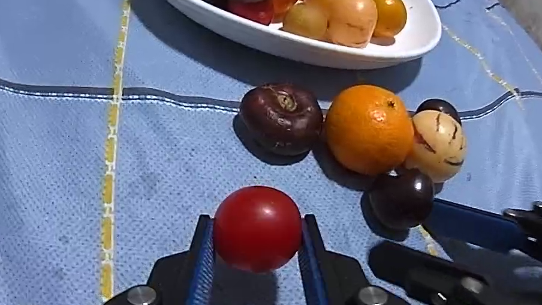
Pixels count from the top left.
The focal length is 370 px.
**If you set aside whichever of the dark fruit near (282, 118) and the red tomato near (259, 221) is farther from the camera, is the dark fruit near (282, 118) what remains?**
no

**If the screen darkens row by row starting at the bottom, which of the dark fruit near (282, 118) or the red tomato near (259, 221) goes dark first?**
the red tomato

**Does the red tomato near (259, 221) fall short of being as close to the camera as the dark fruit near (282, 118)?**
no

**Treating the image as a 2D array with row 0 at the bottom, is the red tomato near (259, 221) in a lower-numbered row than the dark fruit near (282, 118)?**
yes

